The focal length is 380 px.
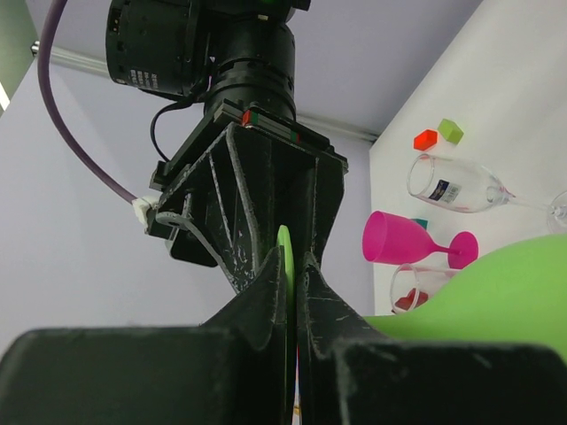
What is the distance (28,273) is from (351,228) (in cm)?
72.7

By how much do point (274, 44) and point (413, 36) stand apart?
2.496ft

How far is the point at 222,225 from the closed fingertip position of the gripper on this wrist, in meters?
0.053

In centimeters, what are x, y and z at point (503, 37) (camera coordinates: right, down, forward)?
(38.1, -30.3, 64.7)

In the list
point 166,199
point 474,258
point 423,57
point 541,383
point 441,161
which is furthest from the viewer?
point 423,57

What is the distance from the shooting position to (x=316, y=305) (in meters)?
0.091

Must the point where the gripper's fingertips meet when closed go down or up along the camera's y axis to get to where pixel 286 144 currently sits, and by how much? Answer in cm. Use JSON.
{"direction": "up", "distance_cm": 5.2}

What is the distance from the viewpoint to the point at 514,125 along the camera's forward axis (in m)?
0.579

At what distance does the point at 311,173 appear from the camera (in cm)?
19.2

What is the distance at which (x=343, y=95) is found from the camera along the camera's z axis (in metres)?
1.045

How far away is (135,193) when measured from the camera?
0.892m

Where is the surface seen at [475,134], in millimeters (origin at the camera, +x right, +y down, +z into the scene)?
(340, -139, 668)

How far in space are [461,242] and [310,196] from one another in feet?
1.782

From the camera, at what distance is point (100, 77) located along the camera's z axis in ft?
3.301

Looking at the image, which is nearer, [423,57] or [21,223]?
[21,223]

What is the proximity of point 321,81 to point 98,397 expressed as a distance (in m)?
1.052

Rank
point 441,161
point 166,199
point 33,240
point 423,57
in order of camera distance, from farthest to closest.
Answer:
point 423,57
point 33,240
point 441,161
point 166,199

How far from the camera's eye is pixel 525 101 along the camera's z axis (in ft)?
1.863

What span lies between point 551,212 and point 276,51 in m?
0.434

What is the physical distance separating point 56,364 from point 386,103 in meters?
1.114

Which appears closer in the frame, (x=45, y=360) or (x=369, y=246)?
(x=45, y=360)

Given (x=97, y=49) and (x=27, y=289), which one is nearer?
(x=27, y=289)

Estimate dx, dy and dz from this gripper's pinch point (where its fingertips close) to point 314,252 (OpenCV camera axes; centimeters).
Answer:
(1.1, -0.2, 1.9)

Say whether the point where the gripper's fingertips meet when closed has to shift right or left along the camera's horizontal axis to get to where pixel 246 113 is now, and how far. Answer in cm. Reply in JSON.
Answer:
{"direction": "left", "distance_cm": 2.1}

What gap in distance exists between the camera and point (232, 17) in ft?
0.849

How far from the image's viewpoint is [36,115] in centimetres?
90.7

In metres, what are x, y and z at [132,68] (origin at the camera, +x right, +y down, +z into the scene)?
(-0.095, -0.090, 0.241)
